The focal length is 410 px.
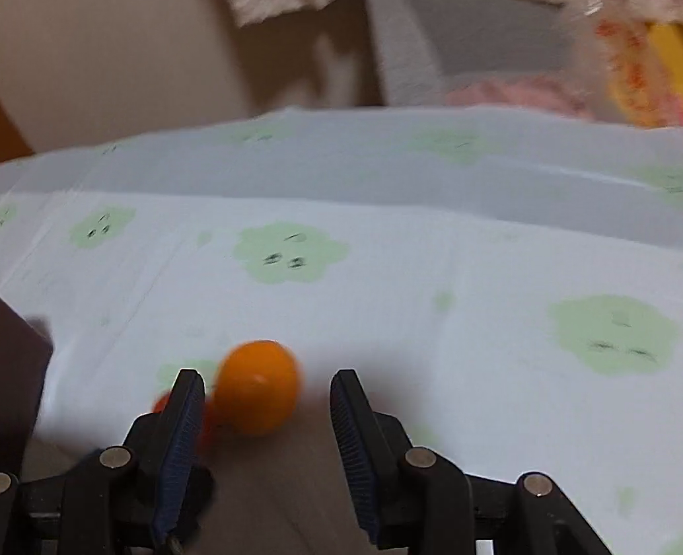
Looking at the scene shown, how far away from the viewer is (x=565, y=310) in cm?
17.2

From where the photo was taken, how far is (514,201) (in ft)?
0.712

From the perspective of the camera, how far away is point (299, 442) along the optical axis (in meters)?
0.157

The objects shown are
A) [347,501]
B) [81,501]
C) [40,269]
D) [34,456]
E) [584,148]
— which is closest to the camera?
[81,501]

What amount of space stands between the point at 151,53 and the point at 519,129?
116.0 centimetres

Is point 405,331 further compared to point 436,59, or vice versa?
point 436,59

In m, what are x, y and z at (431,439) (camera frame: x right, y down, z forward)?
(0.038, 0.063, 0.149)

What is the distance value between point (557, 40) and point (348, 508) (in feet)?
2.771

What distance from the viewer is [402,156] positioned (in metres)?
0.261

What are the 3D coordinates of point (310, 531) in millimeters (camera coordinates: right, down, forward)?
(-8, 97, 133)

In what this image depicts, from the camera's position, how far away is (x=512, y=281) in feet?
0.614

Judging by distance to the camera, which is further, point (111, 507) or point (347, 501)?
point (347, 501)

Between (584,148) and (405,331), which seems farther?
(584,148)

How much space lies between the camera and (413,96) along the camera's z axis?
0.351 m

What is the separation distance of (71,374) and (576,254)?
0.290 metres

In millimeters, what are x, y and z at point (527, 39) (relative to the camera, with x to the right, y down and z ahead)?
(385, -448, 632)

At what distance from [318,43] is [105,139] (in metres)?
0.867

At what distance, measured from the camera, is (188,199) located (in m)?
0.277

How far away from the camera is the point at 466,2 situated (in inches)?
24.08

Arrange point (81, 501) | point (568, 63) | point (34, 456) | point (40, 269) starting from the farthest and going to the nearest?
1. point (568, 63)
2. point (40, 269)
3. point (34, 456)
4. point (81, 501)

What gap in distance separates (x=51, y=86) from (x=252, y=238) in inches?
55.84

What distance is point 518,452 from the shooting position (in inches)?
5.45

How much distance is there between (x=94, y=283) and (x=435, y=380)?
22.5 centimetres
